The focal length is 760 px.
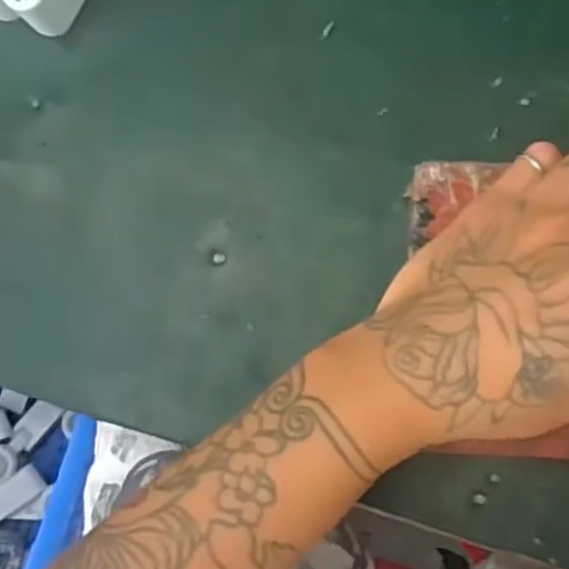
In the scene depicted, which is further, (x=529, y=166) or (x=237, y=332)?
(x=237, y=332)

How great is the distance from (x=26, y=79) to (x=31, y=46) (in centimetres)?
1.8

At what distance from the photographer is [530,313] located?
269 millimetres

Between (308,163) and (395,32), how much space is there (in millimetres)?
84

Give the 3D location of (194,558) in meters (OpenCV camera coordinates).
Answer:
(-0.033, 0.101, 0.289)

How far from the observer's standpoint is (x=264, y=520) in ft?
0.940

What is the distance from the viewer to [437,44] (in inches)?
15.26

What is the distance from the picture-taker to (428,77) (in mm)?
386

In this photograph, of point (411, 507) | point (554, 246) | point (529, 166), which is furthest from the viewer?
point (411, 507)

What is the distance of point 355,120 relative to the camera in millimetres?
385

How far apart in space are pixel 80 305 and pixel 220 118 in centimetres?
11.9

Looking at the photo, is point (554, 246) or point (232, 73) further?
point (232, 73)

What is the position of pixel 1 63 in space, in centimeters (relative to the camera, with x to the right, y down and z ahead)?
(-14.9, -11.8, 40.2)

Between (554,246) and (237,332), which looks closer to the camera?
(554,246)

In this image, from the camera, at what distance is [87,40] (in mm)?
399

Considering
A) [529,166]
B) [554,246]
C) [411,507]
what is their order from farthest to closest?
[411,507]
[529,166]
[554,246]

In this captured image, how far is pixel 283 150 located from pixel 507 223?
13.6 centimetres

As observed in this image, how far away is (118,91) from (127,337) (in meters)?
0.128

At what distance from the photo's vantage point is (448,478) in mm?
366

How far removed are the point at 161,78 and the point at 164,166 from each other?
0.048m

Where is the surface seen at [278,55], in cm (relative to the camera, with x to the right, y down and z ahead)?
(-0.3, -12.1, 39.3)

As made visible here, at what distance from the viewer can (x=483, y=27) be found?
0.387m

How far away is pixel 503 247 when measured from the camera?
28.8 cm
